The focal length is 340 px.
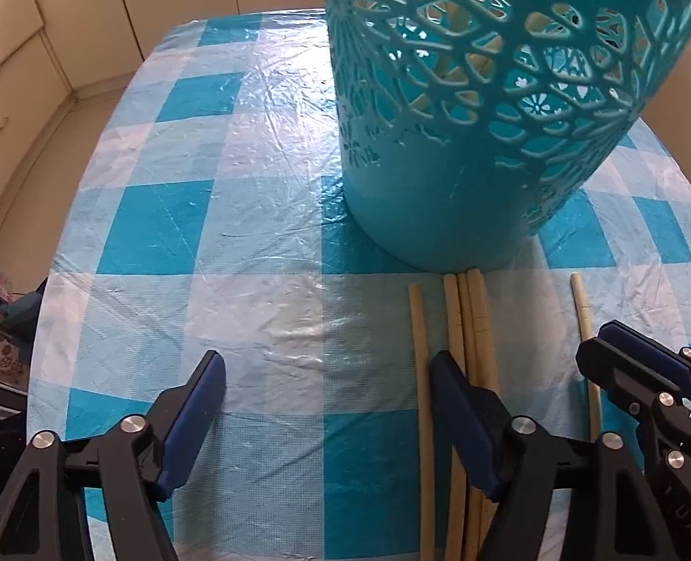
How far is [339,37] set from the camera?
3.04 inches

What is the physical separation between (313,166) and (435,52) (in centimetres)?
11.6

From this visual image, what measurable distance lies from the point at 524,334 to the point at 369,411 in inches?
2.89

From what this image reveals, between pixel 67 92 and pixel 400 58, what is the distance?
145.4cm

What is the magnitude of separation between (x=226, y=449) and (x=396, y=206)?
0.347 feet

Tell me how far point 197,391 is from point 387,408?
66 mm

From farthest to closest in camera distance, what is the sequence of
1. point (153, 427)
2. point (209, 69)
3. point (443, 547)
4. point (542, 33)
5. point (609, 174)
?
point (209, 69)
point (609, 174)
point (443, 547)
point (153, 427)
point (542, 33)

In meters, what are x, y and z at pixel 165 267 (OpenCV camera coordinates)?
(-0.080, -0.005, 0.137)

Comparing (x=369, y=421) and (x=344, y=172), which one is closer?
(x=369, y=421)

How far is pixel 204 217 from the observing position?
150 mm

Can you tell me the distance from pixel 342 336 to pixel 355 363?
12mm

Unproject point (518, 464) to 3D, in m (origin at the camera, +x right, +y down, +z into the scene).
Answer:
(0.041, 0.043, 0.063)

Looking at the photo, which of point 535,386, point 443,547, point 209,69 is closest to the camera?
point 443,547

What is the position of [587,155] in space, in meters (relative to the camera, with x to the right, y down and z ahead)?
(0.067, -0.033, 0.071)

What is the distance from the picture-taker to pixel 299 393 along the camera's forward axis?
0.386 ft

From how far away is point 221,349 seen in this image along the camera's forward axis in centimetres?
12.3

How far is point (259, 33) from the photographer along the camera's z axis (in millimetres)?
234

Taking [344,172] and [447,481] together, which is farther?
[344,172]

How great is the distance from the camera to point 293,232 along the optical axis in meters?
0.149

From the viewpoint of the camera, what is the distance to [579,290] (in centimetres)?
14.1

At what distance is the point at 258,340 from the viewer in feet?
0.413

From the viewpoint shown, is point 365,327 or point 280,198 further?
point 280,198

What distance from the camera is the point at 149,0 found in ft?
2.033
